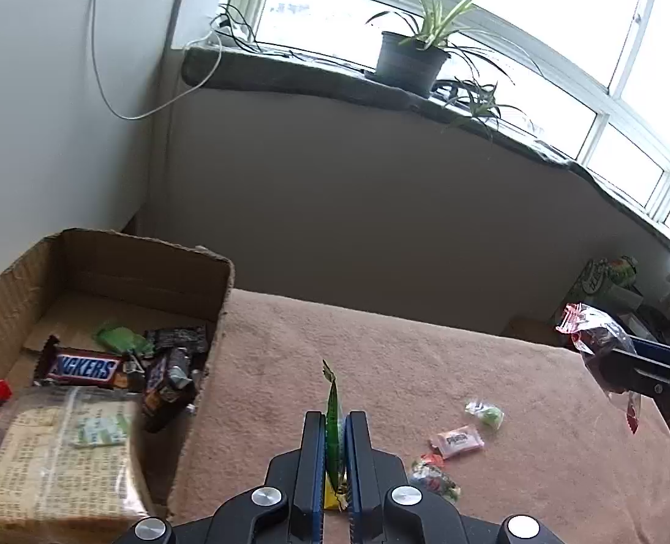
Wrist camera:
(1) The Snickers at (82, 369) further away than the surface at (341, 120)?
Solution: nope
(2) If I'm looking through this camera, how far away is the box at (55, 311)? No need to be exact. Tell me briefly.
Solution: Roughly 249 millimetres.
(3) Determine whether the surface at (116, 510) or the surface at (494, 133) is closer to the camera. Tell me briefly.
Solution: That would be the surface at (116, 510).
